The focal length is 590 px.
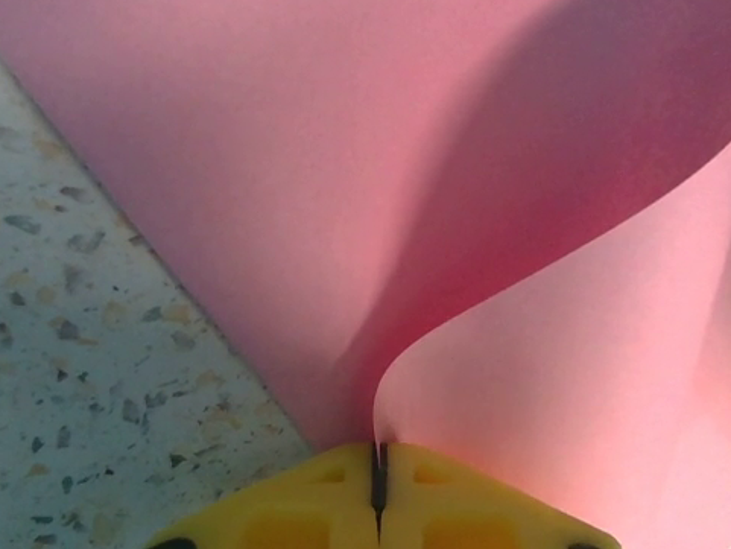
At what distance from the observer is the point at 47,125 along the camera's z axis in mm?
72

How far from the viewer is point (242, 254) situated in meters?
0.081

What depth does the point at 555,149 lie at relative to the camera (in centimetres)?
9.3

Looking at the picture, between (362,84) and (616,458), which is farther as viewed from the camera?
(616,458)

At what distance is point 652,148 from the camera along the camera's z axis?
9.9 centimetres

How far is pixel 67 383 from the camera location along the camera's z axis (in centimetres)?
7.9

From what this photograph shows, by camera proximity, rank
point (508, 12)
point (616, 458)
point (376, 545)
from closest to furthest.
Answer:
point (376, 545)
point (508, 12)
point (616, 458)

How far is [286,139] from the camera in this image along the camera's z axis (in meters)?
0.080

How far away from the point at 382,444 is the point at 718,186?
0.075m

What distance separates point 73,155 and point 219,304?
0.027 m

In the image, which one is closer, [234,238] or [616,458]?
[234,238]

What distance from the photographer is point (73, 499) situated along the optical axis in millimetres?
83

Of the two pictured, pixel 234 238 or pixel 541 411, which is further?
pixel 541 411

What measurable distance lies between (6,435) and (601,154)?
9.7cm

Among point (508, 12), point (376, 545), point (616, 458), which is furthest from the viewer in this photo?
point (616, 458)

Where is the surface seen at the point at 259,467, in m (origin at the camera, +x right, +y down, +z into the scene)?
(-0.016, 0.029, 0.090)

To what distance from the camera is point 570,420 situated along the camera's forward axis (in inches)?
4.11

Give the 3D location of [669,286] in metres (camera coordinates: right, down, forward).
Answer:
(0.055, 0.002, 0.105)

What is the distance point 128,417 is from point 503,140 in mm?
68

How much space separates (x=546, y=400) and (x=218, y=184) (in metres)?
0.065

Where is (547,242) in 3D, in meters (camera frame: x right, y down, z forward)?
(0.030, -0.005, 0.096)

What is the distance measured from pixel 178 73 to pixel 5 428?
2.03 inches

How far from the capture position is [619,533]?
4.55 inches
